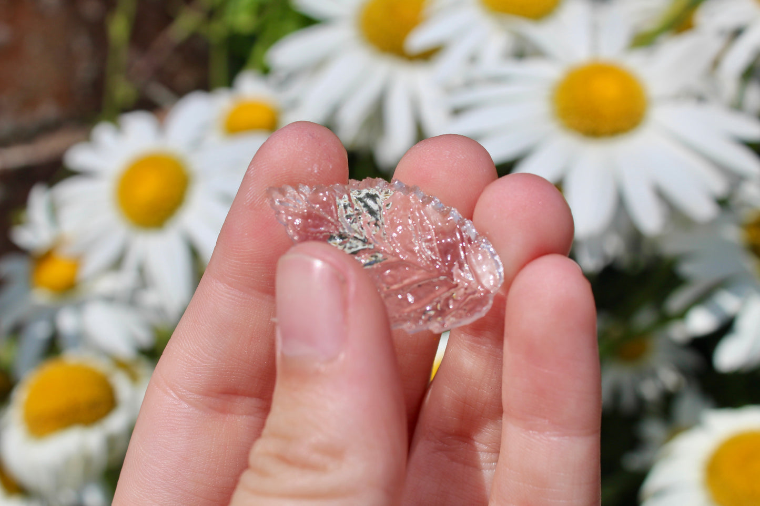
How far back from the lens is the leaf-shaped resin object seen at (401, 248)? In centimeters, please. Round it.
Roughly 19 centimetres
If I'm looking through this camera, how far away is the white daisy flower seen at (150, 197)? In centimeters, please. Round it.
Roughly 28 centimetres
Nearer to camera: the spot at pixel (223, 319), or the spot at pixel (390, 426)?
The spot at pixel (390, 426)
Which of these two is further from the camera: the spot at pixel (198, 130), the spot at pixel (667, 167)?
The spot at pixel (198, 130)
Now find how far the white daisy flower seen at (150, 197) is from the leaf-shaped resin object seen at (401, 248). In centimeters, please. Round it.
Roughly 11 centimetres
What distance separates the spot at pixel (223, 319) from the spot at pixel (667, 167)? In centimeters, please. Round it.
Roughly 12 centimetres
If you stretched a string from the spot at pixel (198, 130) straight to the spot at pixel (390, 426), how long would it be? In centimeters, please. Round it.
Roughly 17 centimetres
